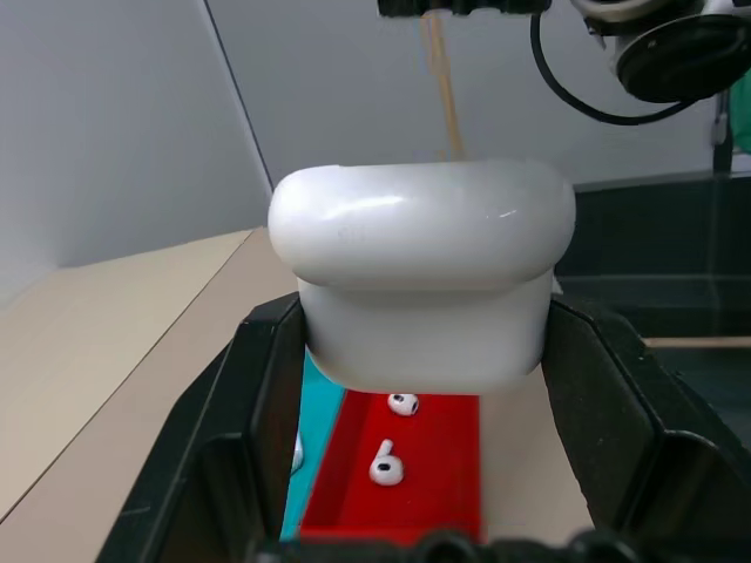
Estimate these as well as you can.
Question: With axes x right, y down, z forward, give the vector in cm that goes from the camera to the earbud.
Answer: [0.6, 9.8, 24.1]

